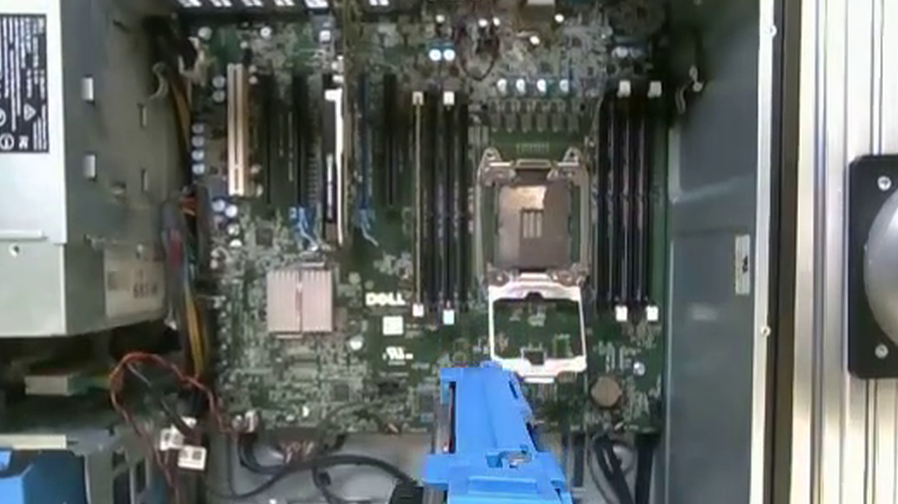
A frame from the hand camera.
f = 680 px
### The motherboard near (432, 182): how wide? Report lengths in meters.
0.308 m.

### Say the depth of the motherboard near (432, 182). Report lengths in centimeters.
45.6 cm.

